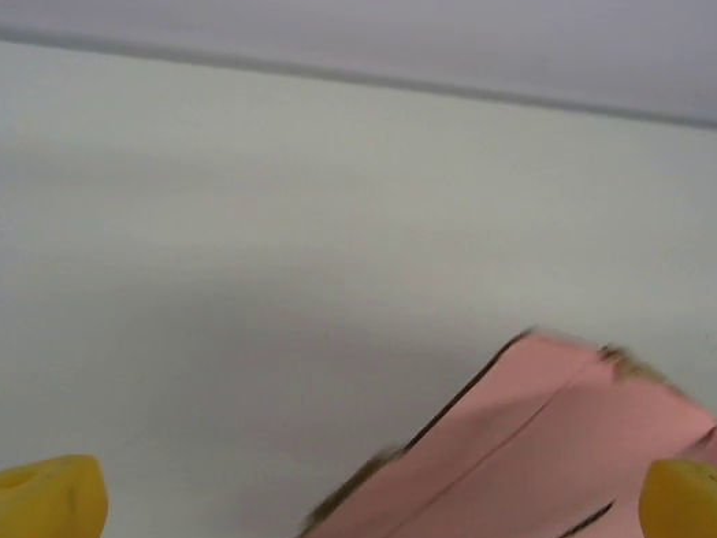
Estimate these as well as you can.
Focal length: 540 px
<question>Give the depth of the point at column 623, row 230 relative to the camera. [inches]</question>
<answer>Somewhere near 18.1 in.</answer>
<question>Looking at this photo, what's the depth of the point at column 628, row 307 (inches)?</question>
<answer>The point at column 628, row 307 sits about 15.9 in away.</answer>
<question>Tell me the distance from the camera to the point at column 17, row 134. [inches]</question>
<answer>Maybe 14.0 in.</answer>
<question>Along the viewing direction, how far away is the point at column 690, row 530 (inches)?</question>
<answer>It's roughly 3.0 in from the lens.</answer>
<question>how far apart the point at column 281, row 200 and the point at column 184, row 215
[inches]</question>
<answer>It's about 2.6 in.</answer>
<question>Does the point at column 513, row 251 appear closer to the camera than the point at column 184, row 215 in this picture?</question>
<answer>no</answer>
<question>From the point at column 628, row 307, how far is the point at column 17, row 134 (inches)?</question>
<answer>Roughly 17.7 in.</answer>
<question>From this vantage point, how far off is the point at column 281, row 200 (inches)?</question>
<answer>Roughly 15.0 in.</answer>
